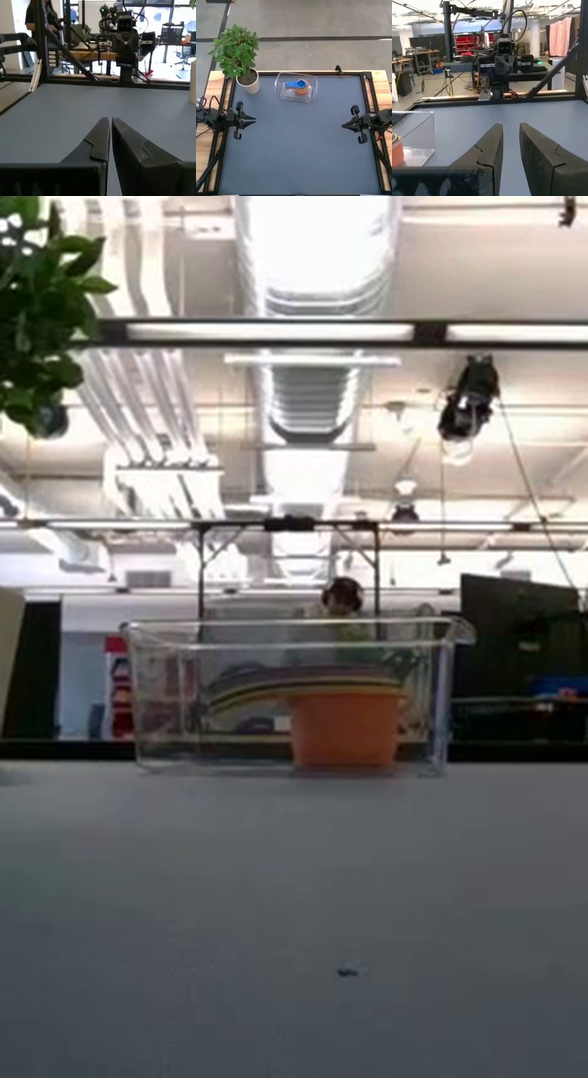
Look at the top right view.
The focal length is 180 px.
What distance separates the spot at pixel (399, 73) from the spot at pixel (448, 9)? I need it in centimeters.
About 354.9 cm
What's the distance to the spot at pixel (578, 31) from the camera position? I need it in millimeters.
About 680 mm
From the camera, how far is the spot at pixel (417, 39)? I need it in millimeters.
About 5119 mm
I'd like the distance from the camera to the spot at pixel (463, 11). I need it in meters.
About 1.210 m
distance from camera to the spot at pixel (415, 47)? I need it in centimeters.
About 517.4 cm
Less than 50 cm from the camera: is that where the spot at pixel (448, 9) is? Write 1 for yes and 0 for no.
0
